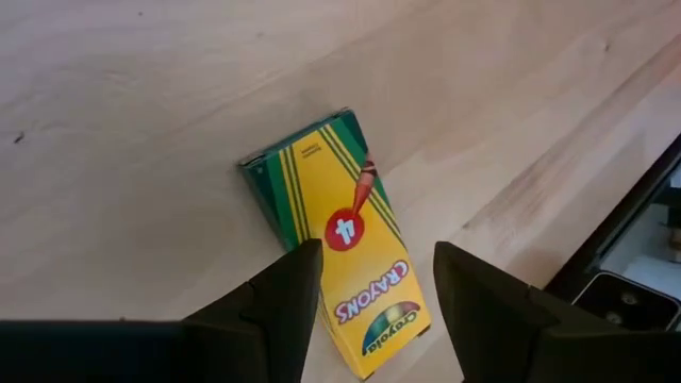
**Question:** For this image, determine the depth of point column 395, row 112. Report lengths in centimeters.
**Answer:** 13.1 cm

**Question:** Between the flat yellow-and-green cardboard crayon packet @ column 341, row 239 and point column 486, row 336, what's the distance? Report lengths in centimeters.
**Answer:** 5.6 cm

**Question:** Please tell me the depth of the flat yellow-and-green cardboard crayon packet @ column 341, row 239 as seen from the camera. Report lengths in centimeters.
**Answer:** 11.8 cm

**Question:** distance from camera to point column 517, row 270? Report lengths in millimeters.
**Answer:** 205 mm

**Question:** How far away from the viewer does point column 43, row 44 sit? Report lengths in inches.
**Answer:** 3.0 in

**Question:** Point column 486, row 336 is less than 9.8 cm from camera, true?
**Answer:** yes

